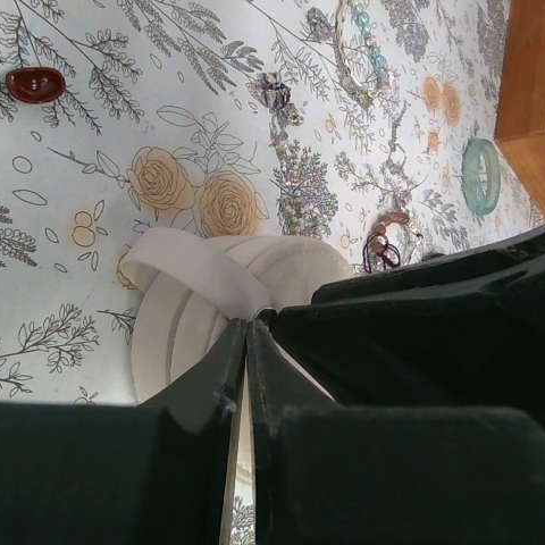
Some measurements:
Width across the reddish bead @ (35, 85), please. Use cm.
Answer:
1.2 centimetres.
What's the depth to the reddish bead @ (35, 85)? Use cm.
Answer:
14.9 centimetres.
